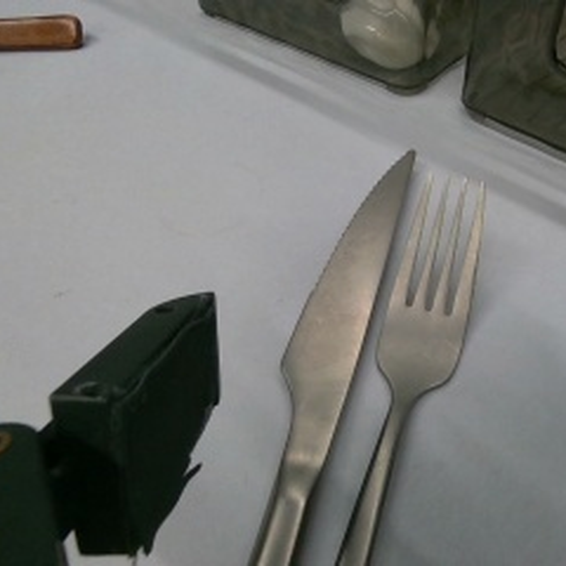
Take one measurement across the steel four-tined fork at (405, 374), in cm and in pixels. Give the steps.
Real size ≈ 1.7 cm
Edges: (380, 368), (441, 383)
Size in the image = √((441 - 380)² + (383 - 368)²) = 63 px
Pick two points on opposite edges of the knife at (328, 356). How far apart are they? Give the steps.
Real size ≈ 2.0 cm
Edges: (289, 344), (354, 365)
Size in the image = √((354 - 289)² + (365 - 344)²) = 68 px
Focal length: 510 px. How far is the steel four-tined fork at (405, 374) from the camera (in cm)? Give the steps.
Distance = focal length × real size / size in the image = 510 × 1.7 / 63 = 13.8 cm
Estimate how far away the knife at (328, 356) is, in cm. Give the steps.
Distance = focal length × real size / size in the image = 510 × 2.0 / 68 = 15.0 cm
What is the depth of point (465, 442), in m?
0.129
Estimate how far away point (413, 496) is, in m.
0.122
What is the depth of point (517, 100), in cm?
18.9
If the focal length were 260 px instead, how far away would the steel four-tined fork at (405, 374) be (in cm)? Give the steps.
Distance = focal length × real size / size in the image = 260 × 1.7 / 63 = 7.0 cm
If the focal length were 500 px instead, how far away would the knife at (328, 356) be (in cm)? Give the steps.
Distance = focal length × real size / size in the image = 500 × 2.0 / 68 = 14.7 cm
